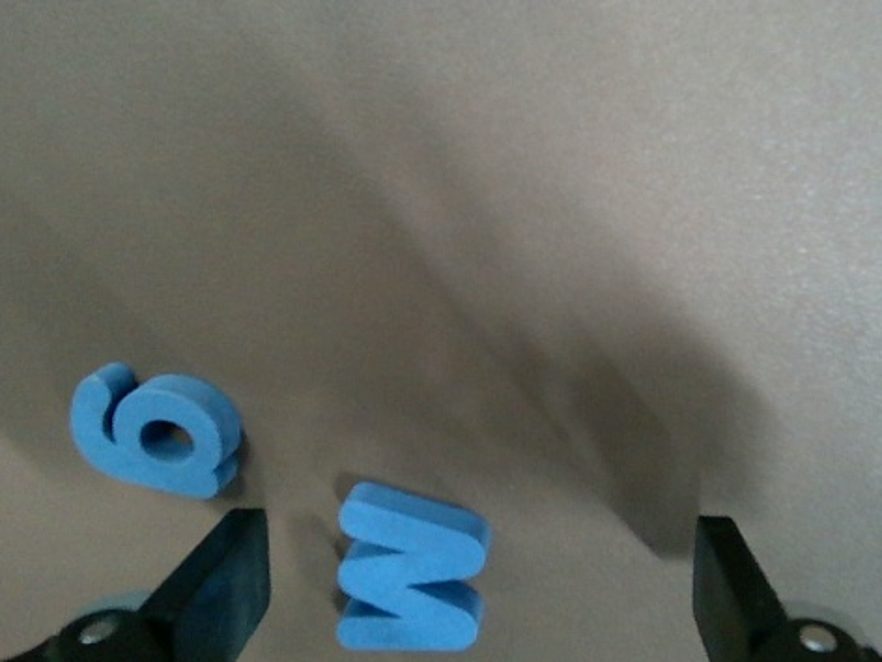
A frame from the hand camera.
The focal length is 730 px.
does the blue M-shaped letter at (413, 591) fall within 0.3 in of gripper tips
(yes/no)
no

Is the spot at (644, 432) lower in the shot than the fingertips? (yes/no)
no

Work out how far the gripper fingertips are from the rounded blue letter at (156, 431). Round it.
3 in

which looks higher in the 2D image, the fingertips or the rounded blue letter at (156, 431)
the rounded blue letter at (156, 431)

